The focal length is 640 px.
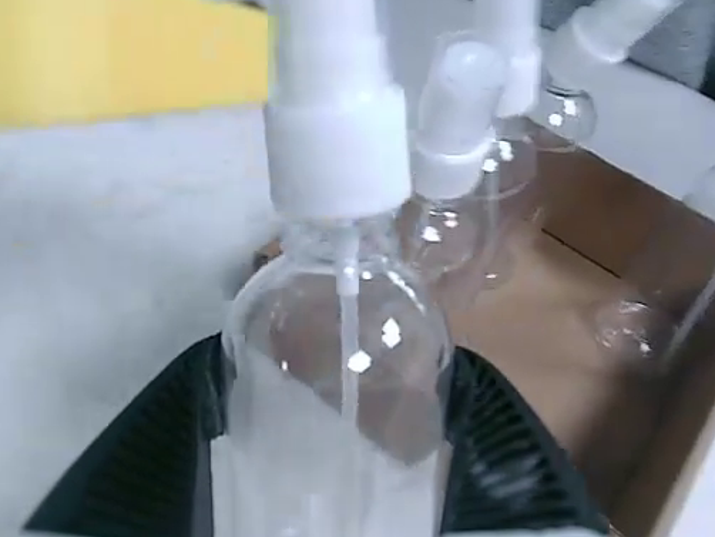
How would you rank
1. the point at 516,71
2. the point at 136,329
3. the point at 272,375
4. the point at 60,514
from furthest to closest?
the point at 136,329 > the point at 516,71 > the point at 272,375 > the point at 60,514

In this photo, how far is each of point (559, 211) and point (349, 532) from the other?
0.220 m

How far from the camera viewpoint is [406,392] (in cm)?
11.8

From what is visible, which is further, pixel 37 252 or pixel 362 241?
pixel 37 252

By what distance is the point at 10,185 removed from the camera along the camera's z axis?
0.305 m

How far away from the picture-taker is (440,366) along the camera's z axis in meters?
0.121

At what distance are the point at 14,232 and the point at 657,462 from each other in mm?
280

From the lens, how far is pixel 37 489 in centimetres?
22.0

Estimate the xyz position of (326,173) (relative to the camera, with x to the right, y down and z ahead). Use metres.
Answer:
(-0.005, -0.015, 0.098)

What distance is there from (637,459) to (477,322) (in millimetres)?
83

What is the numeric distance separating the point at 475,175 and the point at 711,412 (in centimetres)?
12.1

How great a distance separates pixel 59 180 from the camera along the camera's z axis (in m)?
0.311

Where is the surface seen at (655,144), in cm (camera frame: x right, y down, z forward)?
(17.9, -7.5, 39.0)

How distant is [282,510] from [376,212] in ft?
0.238

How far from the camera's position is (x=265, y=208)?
31.7 centimetres

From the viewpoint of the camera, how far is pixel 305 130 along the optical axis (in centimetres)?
9.5

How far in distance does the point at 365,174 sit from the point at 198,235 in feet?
0.705

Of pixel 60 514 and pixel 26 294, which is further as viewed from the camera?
pixel 26 294

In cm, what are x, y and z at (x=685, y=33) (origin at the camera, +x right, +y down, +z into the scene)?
(18.7, -13.4, 36.9)

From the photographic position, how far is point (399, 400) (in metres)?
0.119

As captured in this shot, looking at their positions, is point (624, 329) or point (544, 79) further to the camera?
point (624, 329)

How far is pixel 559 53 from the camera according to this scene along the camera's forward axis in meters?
0.215

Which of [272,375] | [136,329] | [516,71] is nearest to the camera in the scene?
[272,375]
